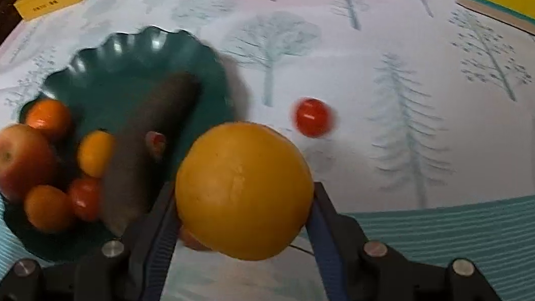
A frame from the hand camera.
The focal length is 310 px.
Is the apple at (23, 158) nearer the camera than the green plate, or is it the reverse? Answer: The apple.
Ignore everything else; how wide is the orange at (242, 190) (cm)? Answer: Approx. 4.8 cm.
